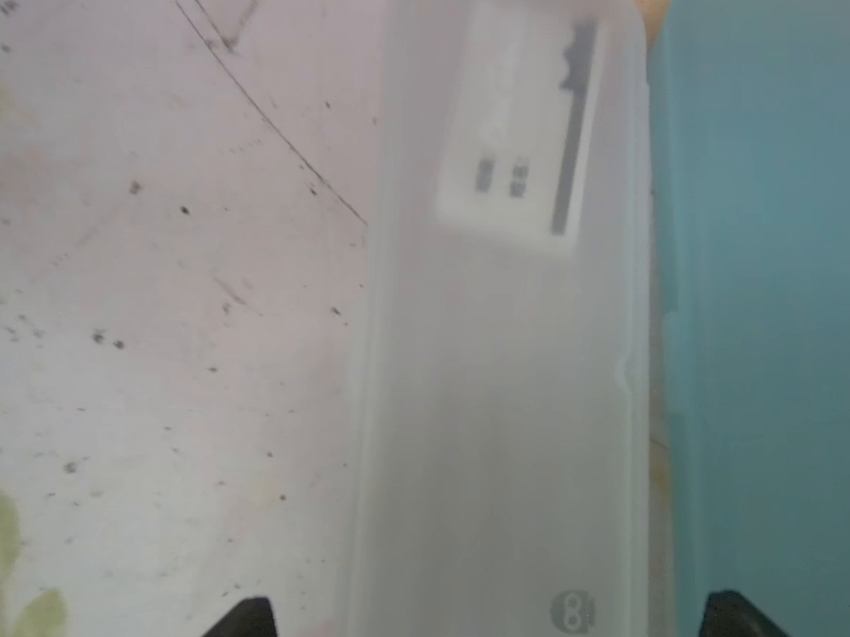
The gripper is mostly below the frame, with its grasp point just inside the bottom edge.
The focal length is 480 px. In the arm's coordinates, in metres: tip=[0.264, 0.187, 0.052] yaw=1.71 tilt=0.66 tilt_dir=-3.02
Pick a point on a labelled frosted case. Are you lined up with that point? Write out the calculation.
Labelled frosted case: pixel (492, 601)
Spot straight below the gripper: (484, 573)
Offset right in the image ≈ 0.002 m
Offset up in the image ≈ -0.006 m
Image right, in the arm's axes = (cos(yaw), sin(yaw)) = (cos(1.71), sin(1.71)) = (-0.139, 0.990)
Image up, in the arm's axes = (-sin(yaw), cos(yaw)) = (-0.990, -0.139)
Move = offset right × image right + offset up × image up = 0.002 × (-0.139, 0.990) + (-0.006) × (-0.990, -0.139) = (0.006, 0.003) m
Target = tip + move = (0.264, 0.187) + (0.006, 0.003) = (0.270, 0.190) m
Length of the move = √(0.006² + 0.003²) = 0.007 m
Lined up (within 0.02 m)? 0.007 < 0.02, so yes
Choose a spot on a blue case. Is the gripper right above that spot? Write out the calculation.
Blue case: pixel (826, 458)
Spot straight below the gripper: (484, 573)
Offset right in the image ≈ 0.085 m
Offset up in the image ≈ 0.030 m
Image right, in the arm's axes = (cos(yaw), sin(yaw)) = (cos(1.71), sin(1.71)) = (-0.139, 0.990)
Image up, in the arm's axes = (-sin(yaw), cos(yaw)) = (-0.990, -0.139)
Move = offset right × image right + offset up × image up = 0.085 × (-0.139, 0.990) + 0.030 × (-0.990, -0.139) = (-0.042, 0.080) m
Target = tip + move = (0.264, 0.187) + (-0.042, 0.080) = (0.222, 0.267) m
Length of the move = √((-0.042)² + 0.080²) = 0.090 m
Lined up (within 0.02 m)? 0.090 ≥ 0.02, so no
